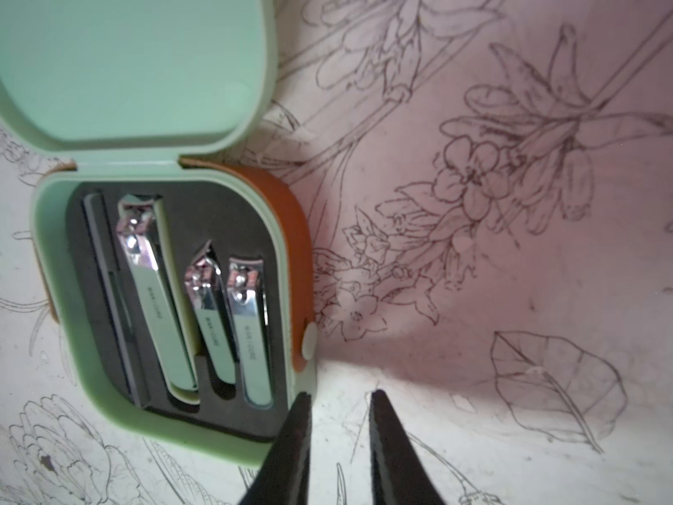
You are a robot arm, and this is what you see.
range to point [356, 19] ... 7.7 cm
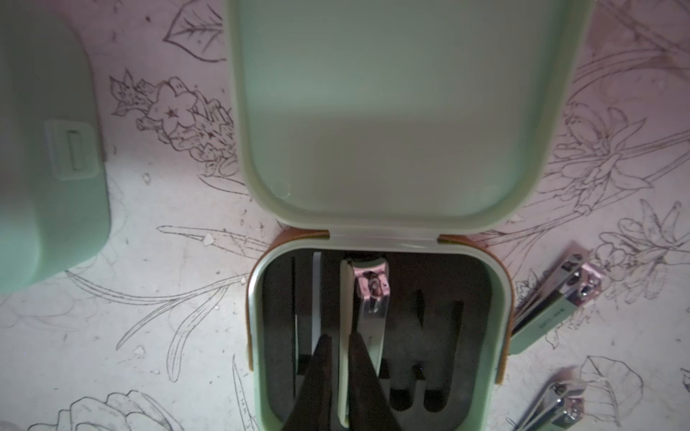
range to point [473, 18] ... 9.1 cm
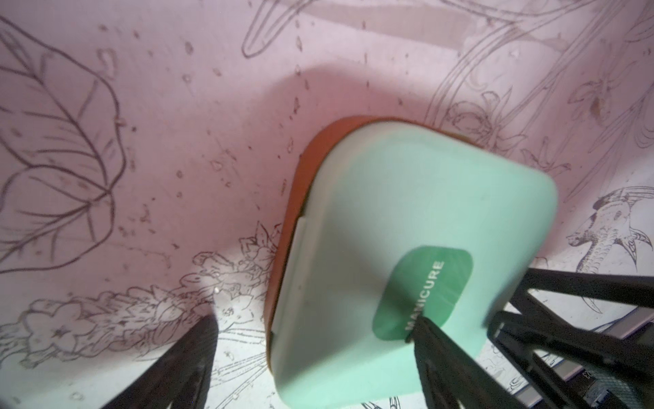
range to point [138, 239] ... 7.6 cm
